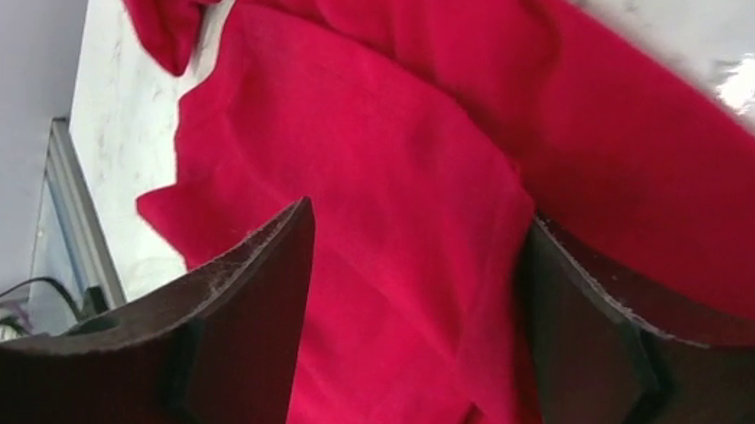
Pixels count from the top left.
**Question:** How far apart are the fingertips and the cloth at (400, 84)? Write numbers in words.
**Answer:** four centimetres

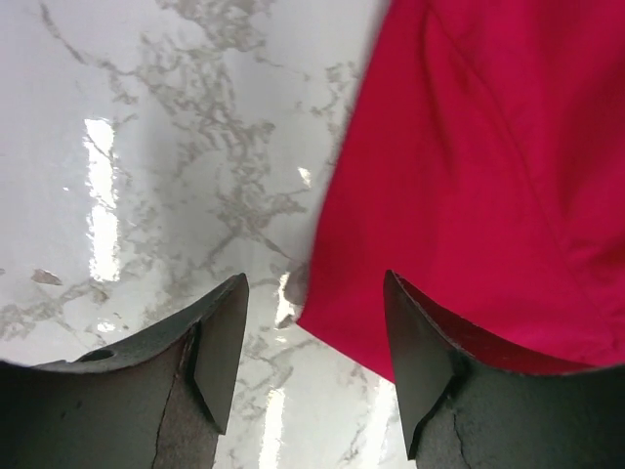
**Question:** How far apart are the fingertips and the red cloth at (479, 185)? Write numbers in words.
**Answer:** nine centimetres

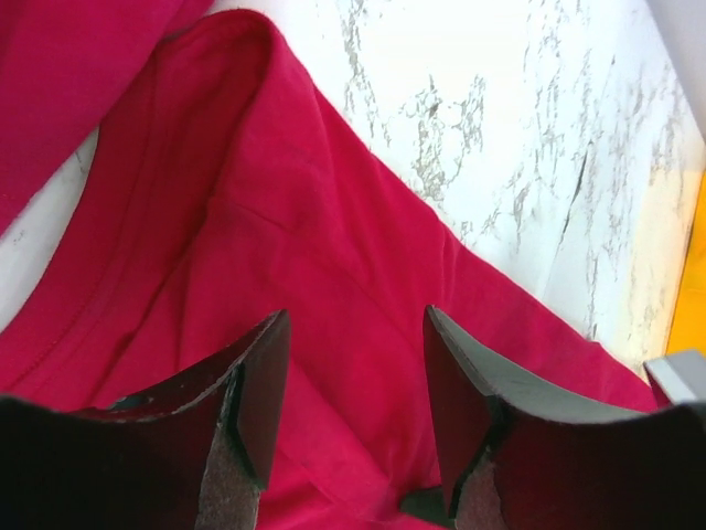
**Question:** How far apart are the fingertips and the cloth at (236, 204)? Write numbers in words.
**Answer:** seven centimetres

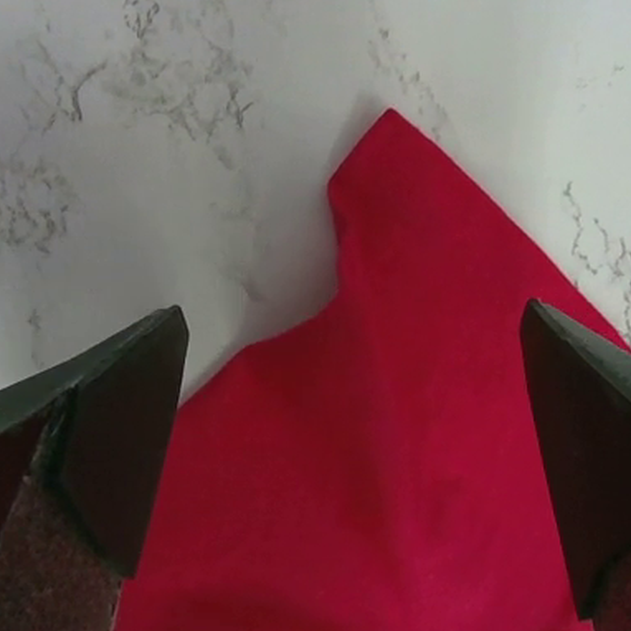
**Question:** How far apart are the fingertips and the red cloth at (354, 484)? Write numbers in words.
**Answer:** six centimetres

